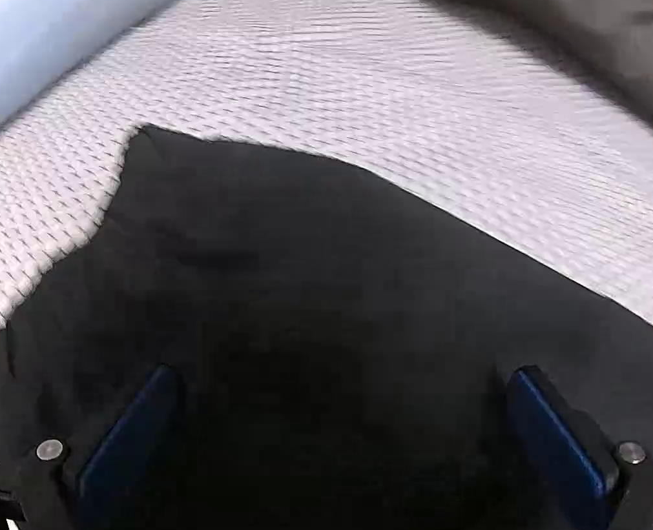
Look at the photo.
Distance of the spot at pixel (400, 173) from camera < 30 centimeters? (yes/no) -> Yes
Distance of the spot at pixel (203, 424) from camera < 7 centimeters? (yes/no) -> No
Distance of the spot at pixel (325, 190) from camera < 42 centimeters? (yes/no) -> Yes
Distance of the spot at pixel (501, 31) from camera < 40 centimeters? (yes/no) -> Yes
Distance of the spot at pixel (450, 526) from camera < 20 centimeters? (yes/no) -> Yes
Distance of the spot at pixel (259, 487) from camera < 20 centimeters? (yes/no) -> Yes
